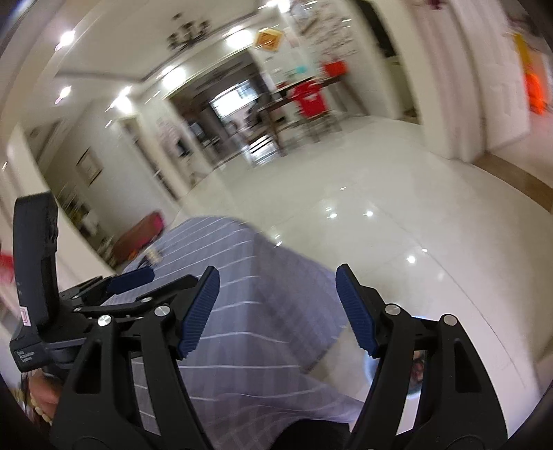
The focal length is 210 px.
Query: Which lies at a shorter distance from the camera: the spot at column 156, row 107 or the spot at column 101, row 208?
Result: the spot at column 101, row 208
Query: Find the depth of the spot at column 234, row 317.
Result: 0.20m
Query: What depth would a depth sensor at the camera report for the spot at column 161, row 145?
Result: 3.64m
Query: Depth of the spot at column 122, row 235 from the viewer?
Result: 2.84m
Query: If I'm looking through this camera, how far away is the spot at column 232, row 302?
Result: 0.22m
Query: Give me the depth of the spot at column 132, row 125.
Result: 3.06m
